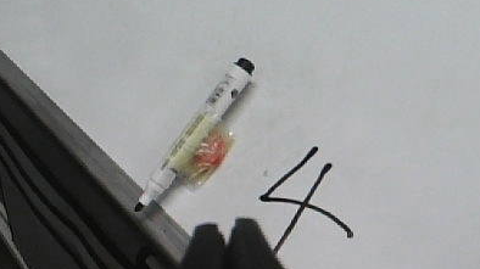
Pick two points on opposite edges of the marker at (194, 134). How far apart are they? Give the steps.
Physical span ≈ 12.9 cm
Edges: (137, 211), (249, 62)
Span in the image = √((249 - 137)² + (211 - 62)²) = 186 px
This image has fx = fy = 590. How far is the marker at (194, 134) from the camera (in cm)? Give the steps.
Depth = focal length · physical span / span in the image = 590 · 12.9 / 186 = 40.9 cm
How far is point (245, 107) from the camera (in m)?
0.43
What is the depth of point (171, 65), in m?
0.49
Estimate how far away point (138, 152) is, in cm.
46.4
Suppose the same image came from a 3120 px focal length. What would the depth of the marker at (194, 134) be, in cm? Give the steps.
Depth = focal length · physical span / span in the image = 3120 · 12.9 / 186 = 216.4 cm
